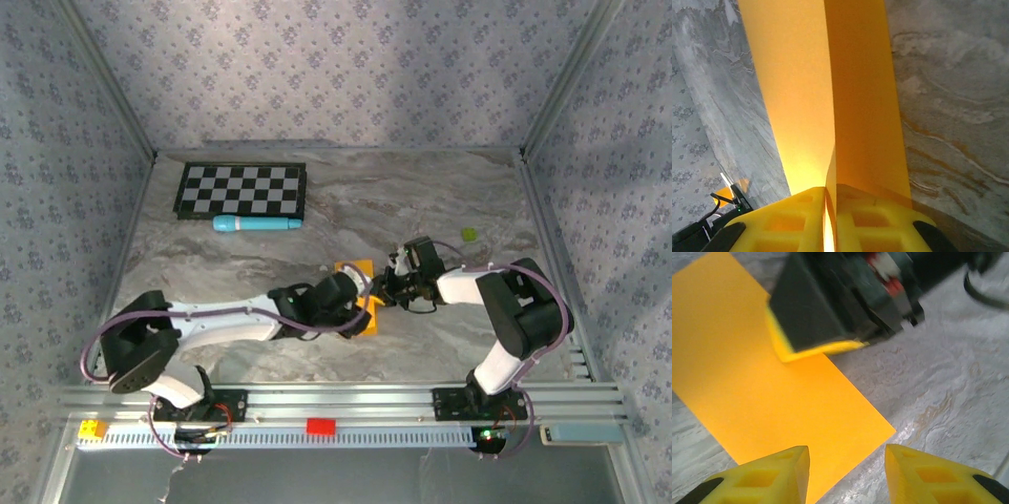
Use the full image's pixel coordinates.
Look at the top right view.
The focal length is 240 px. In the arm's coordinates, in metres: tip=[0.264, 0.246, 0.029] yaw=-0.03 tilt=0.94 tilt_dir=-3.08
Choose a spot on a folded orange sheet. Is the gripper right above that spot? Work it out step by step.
Folded orange sheet: at (814, 52)
Spot straight below the gripper: (859, 177)
Gap right in the image ≈ -0.019 m
Gap up in the image ≈ 0.051 m
Image right, in the arm's axes = (cos(yaw), sin(yaw)) = (cos(-0.03), sin(-0.03)) = (1.000, -0.030)
Image up, in the arm's axes = (-sin(yaw), cos(yaw)) = (0.030, 1.000)
Move = gap right × image right + gap up × image up = -0.019 × (1.000, -0.030) + 0.051 × (0.030, 1.000) = (-0.017, 0.052) m
Target = tip + move = (0.264, 0.246) + (-0.017, 0.052) = (0.247, 0.298) m
Distance to move = √((-0.017)² + 0.052²) = 0.055 m
Lined up (within 0.02 m)? 0.055 ≥ 0.02, so no
